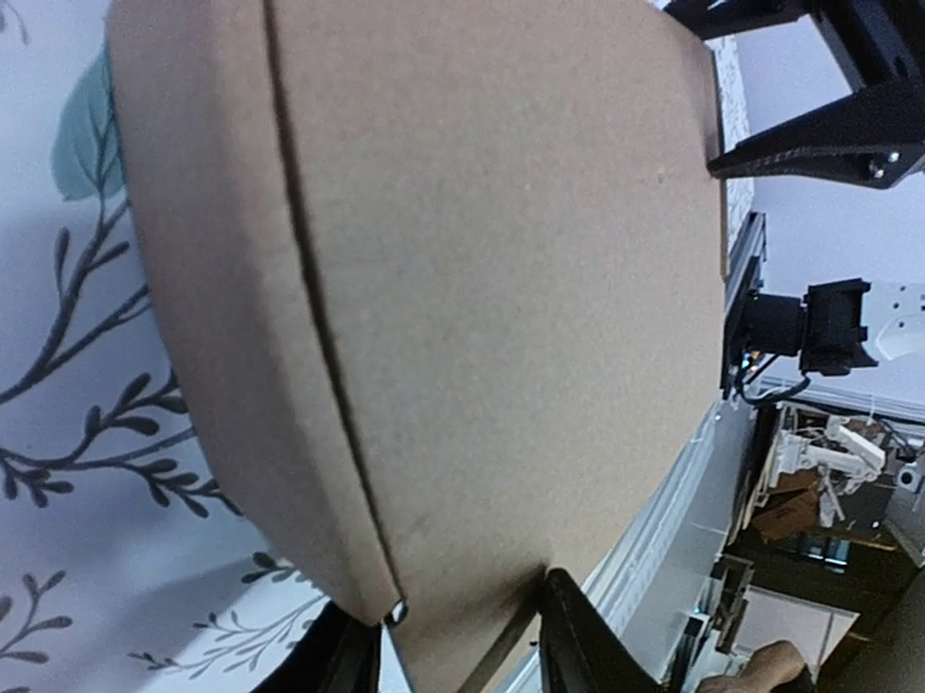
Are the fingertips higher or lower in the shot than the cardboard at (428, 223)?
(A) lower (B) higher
(A)
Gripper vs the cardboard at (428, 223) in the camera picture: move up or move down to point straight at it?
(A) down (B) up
(B)
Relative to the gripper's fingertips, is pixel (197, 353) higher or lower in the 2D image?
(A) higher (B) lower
(A)
